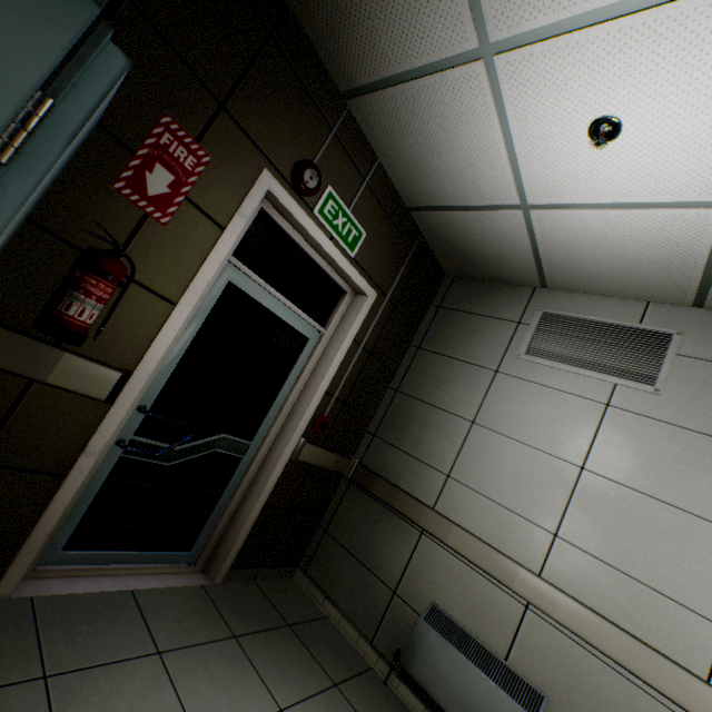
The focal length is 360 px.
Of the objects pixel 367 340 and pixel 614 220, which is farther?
pixel 367 340

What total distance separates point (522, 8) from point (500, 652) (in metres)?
3.42

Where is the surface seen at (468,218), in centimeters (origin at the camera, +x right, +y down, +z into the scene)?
(88, -107, 277)

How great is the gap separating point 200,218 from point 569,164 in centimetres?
203

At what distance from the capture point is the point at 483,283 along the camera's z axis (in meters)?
3.50

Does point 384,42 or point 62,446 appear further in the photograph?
point 384,42

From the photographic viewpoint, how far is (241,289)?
234 cm

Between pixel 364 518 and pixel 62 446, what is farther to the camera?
pixel 364 518

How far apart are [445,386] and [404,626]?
6.18 ft

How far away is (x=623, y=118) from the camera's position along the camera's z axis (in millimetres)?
1637

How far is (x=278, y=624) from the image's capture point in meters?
2.52

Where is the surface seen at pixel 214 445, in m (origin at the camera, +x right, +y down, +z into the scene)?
(-0.99, 0.63, 2.49)

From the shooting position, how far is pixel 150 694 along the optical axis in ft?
5.28

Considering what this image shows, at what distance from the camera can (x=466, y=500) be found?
9.04 ft

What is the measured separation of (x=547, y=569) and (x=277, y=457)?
2000mm

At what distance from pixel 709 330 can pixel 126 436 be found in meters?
3.77

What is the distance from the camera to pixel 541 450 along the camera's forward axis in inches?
104

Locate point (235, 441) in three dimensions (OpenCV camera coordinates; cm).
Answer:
(-88, 62, 261)

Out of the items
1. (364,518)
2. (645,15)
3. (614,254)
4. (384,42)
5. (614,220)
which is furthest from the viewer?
(364,518)

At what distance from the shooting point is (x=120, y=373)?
1777 mm

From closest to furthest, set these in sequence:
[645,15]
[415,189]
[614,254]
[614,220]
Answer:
[645,15], [614,220], [614,254], [415,189]

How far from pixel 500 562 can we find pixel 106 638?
2322 millimetres

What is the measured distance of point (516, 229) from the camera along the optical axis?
2629 millimetres
